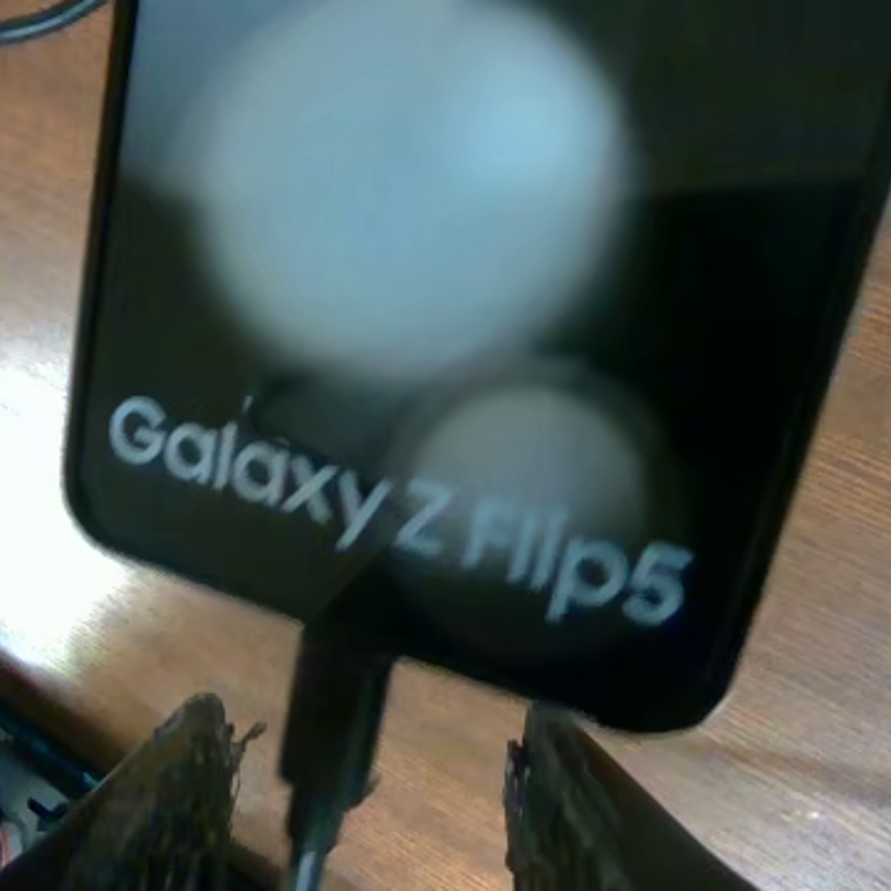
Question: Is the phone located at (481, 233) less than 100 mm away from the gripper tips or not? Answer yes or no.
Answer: yes

